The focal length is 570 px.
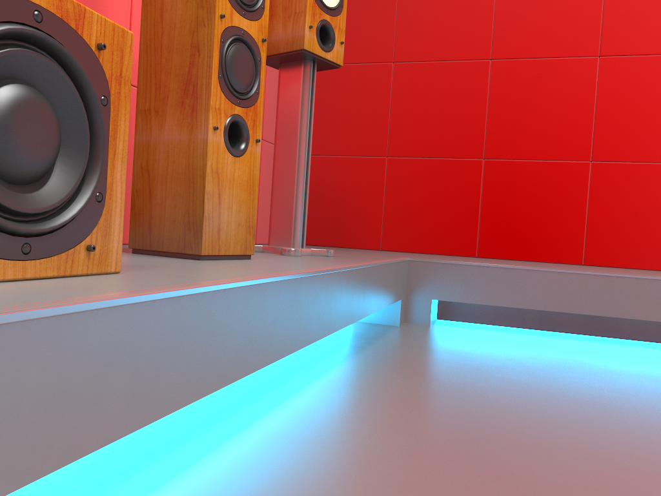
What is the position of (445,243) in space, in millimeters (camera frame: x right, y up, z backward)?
(592, 25, -2959)

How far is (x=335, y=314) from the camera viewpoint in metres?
1.33

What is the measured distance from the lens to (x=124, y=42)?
0.83 meters

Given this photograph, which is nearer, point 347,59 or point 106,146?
point 106,146

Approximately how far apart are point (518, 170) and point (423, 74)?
697mm

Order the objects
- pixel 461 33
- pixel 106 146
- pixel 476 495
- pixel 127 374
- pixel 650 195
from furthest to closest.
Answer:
1. pixel 461 33
2. pixel 650 195
3. pixel 106 146
4. pixel 476 495
5. pixel 127 374

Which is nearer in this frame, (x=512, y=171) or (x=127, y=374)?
(x=127, y=374)

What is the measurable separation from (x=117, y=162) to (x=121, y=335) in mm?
336

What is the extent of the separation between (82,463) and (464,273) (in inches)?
63.9

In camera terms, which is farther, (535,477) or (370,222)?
(370,222)

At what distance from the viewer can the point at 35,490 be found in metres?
0.69

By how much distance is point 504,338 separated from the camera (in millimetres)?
2001

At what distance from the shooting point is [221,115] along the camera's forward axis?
4.29ft

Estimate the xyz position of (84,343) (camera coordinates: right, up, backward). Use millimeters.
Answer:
(-234, -91, -545)

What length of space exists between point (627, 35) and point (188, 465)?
280 centimetres

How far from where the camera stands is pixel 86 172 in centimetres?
79

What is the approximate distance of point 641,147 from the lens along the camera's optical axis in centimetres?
268

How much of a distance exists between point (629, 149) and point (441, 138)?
2.89 ft

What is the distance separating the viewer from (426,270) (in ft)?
7.19

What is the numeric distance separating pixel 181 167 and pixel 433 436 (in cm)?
80

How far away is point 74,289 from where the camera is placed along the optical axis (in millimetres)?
645

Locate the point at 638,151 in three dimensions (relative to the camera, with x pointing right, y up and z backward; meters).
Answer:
(1.44, 0.45, -2.68)

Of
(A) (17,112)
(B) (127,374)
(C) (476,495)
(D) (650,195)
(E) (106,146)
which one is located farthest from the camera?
(D) (650,195)
